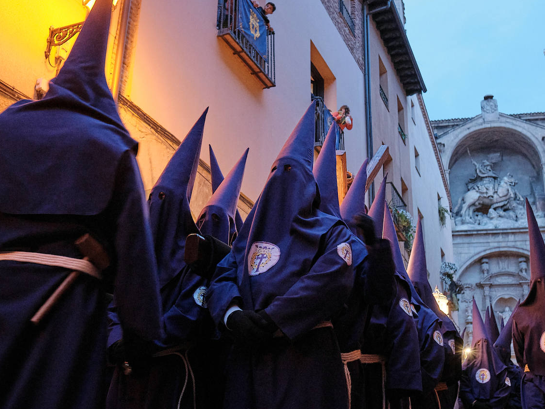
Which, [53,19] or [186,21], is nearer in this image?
[53,19]

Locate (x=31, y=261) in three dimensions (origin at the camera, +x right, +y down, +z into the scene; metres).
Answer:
(-0.83, 0.20, 2.25)

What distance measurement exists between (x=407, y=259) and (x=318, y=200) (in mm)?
14244

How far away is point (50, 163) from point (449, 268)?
2197 centimetres

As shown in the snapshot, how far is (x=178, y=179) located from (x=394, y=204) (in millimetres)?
12911

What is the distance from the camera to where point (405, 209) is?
17460 mm

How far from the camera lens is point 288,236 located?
329cm

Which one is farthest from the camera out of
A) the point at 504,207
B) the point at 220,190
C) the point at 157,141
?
the point at 504,207

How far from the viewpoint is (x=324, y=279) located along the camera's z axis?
2991 millimetres

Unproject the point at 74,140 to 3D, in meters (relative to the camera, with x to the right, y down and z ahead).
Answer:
(-0.74, -0.24, 2.44)

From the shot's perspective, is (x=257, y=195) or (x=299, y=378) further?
(x=257, y=195)

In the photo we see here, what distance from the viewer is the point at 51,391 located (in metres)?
2.14

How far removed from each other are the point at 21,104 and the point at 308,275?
1427 mm

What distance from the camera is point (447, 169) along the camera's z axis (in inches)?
1315

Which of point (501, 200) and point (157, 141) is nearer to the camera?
point (157, 141)

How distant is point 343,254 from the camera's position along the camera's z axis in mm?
3125

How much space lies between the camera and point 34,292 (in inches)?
87.4

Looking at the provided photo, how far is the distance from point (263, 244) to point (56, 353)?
1317 mm

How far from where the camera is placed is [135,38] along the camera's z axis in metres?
6.40

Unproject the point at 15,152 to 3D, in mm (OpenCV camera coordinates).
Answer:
(-947, -192, 2413)

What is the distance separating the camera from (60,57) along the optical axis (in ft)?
18.0

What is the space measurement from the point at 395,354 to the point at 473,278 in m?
29.3

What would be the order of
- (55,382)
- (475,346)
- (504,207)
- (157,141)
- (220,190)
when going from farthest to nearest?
1. (504,207)
2. (475,346)
3. (157,141)
4. (220,190)
5. (55,382)
